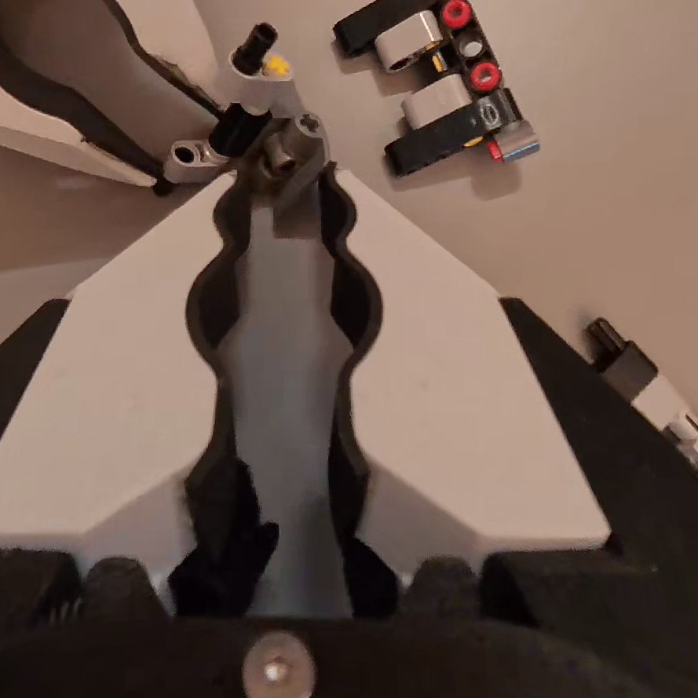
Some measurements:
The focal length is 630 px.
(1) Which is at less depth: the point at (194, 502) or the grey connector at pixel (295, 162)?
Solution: The point at (194, 502)
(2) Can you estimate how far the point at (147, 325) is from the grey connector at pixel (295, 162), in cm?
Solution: About 6.6 cm
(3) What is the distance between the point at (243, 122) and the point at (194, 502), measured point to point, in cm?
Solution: About 9.2 cm
